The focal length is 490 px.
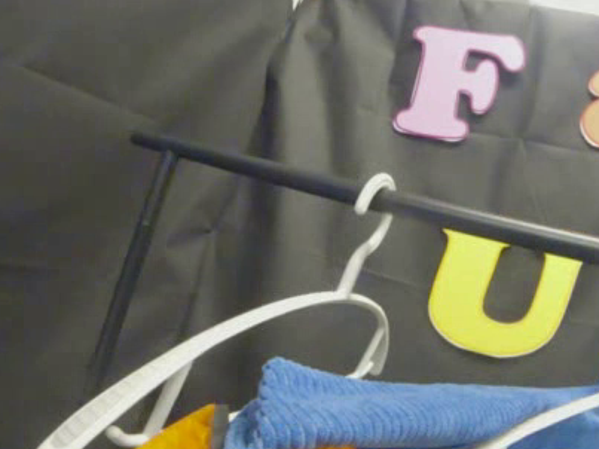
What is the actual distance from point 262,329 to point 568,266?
65.6 centimetres

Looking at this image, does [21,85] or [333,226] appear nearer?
[21,85]

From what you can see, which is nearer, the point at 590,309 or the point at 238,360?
the point at 590,309

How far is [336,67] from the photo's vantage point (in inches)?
45.97

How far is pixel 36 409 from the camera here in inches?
31.39

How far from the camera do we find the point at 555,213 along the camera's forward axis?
916mm

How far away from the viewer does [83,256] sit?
0.86 meters

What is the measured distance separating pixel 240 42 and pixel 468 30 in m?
0.60

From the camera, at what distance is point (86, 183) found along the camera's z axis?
849mm

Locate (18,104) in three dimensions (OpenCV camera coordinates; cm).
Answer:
(-49.0, -22.6, 69.8)

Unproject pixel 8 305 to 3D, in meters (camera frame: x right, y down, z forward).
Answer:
(-0.521, 0.189, 0.741)

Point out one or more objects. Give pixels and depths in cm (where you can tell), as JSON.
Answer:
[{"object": "black rail", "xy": [520, 228], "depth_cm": 28.3}, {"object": "white hanger", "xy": [575, 412]}, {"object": "blue garment", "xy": [476, 424]}]

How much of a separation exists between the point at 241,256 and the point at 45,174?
0.47 m

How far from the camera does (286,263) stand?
1.03 meters

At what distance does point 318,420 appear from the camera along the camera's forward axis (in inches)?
4.69

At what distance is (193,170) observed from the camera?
1.04m

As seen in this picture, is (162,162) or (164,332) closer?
(162,162)

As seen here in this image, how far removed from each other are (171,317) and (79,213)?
1.106 ft
